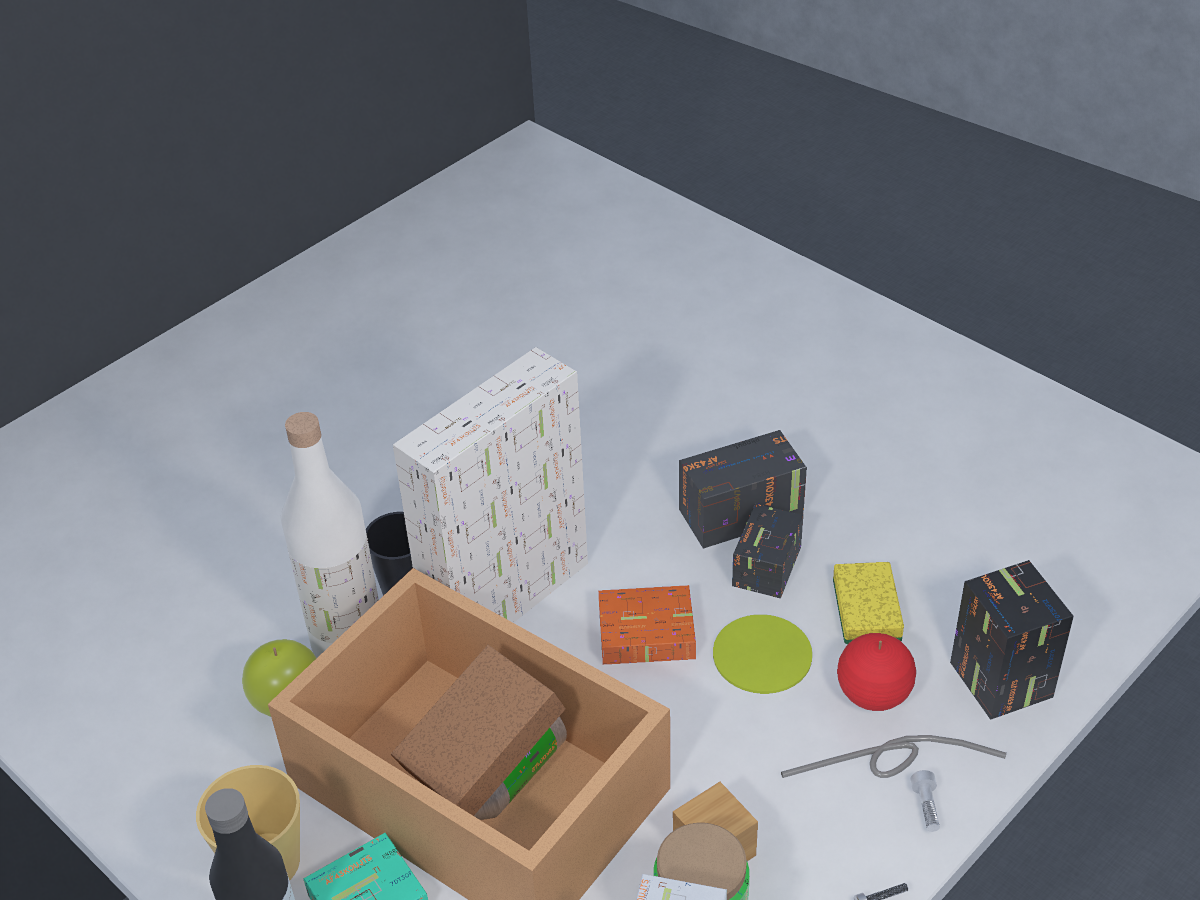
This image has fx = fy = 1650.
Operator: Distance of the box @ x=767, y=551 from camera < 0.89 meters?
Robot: No.
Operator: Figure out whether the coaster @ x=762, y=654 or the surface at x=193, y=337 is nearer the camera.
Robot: The coaster @ x=762, y=654 is in front.
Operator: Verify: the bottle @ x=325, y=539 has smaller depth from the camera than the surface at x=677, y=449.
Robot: Yes.
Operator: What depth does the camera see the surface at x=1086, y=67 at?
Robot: 3.75 meters.
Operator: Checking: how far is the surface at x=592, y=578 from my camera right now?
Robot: Approximately 1.73 meters.
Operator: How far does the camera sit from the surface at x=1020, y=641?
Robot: Around 1.51 meters.
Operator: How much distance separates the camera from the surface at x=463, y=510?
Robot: 1.53 meters.
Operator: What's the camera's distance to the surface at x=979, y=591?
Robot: Roughly 1.54 meters.
